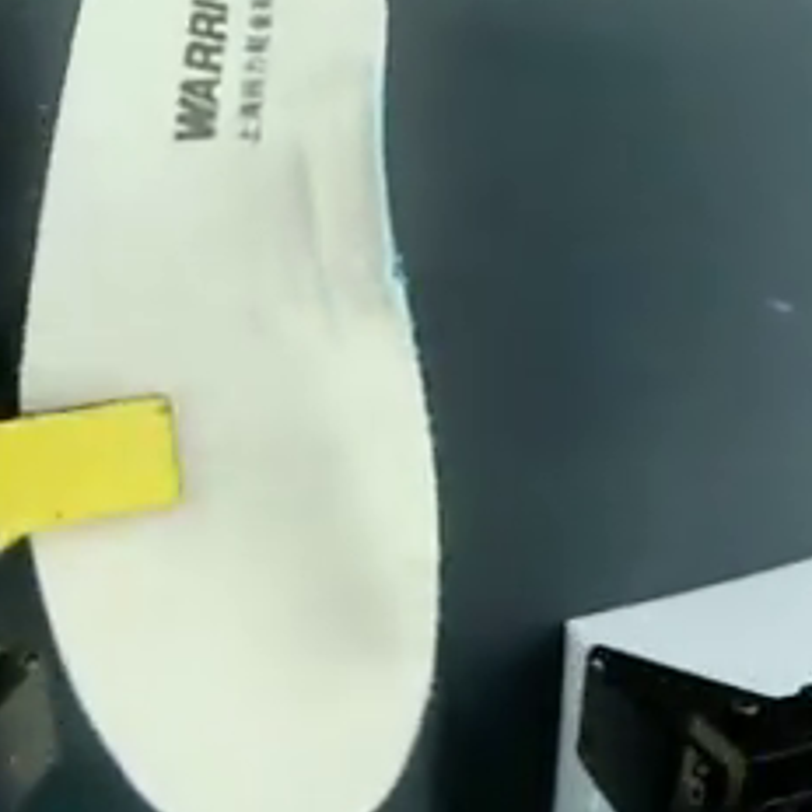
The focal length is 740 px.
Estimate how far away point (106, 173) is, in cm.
14.2
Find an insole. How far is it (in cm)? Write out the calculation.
Location: (239, 351)
Opposite edges: (22, 355), (412, 320)
Apparent size = √((412 - 22)² + (355 - 320)²) = 392 px
Real size ≈ 7.9 cm
Distance from the camera = focal length × real size / apparent size = 740 × 7.9 / 392 = 14.9 cm
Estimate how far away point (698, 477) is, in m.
0.370
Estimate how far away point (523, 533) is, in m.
0.372
